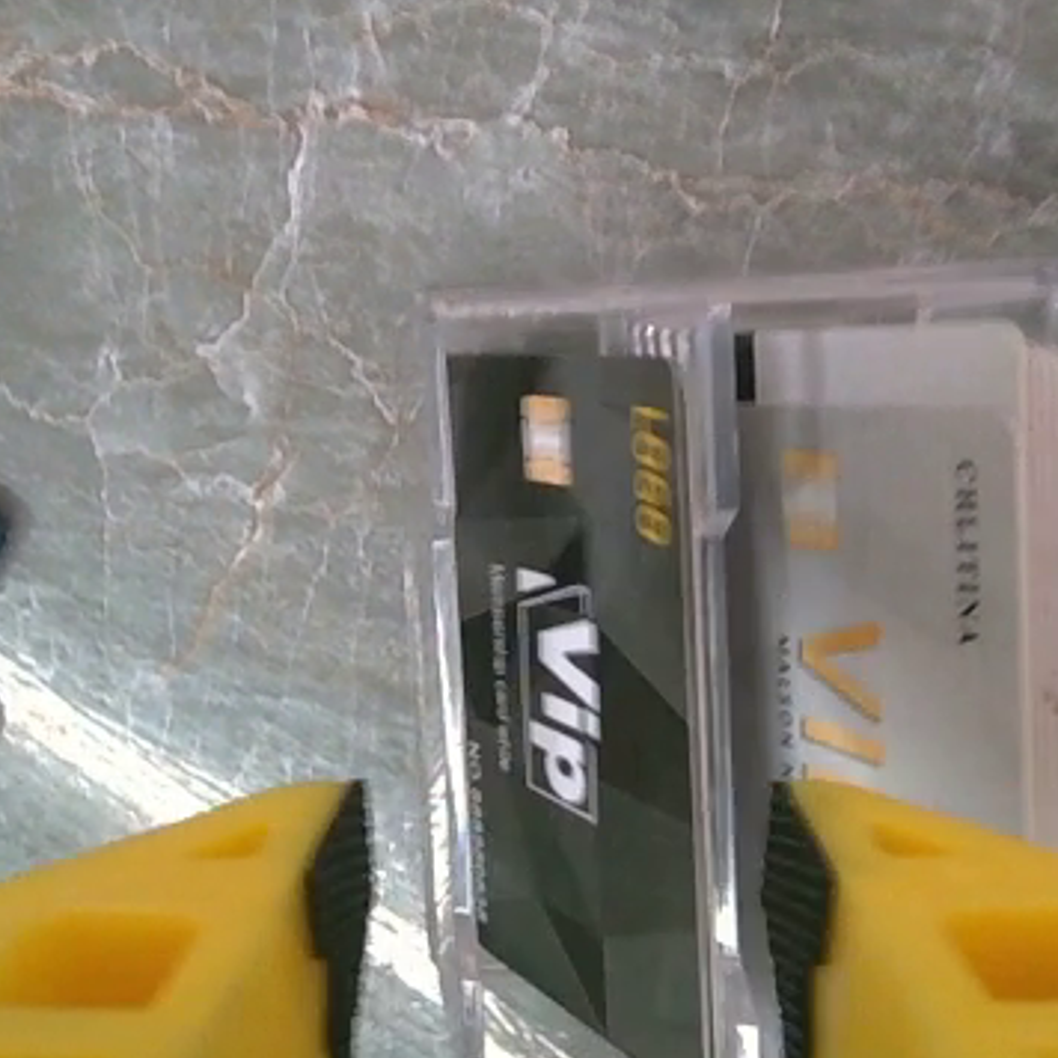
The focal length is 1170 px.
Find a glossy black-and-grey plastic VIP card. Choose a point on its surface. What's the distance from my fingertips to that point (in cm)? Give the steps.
Where the fingertips would meet: at (569, 834), depth ≈ 9.3 cm
Glossy black-and-grey plastic VIP card: at (569, 533), depth ≈ 14.2 cm
Ahead = object depth − fingertip depth = 14.2 − 9.3 = 4.9 cm
Right of the fingertips ≈ 0.0 cm
Down from the fingertips ≈ -1.9 cm
Distance = √(ahead² + right² + down²) = √(4.9² + 0.0² + (-1.9)²) = 5.3 cm
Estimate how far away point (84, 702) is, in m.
0.192
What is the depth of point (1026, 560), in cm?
10.8
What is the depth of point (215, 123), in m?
0.182
